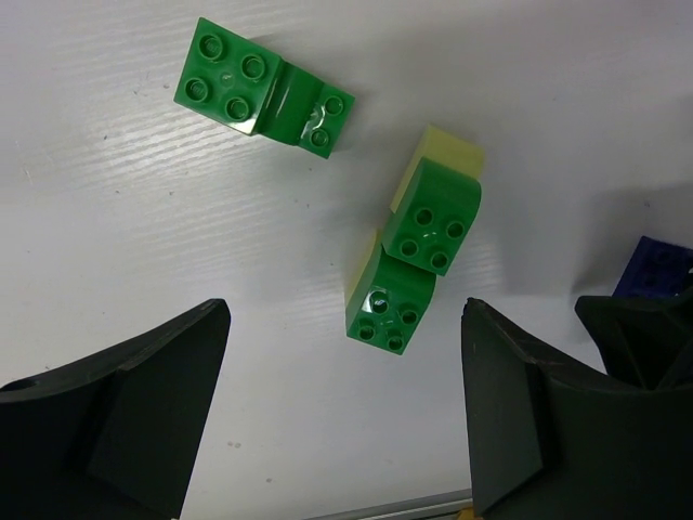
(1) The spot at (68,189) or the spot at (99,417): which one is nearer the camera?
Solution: The spot at (99,417)
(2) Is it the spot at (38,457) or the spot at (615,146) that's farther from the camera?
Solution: The spot at (615,146)
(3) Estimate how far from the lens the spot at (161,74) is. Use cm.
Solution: 21.5 cm
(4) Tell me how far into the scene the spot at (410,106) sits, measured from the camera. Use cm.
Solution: 22.4 cm
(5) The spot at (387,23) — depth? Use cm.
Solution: 21.0 cm
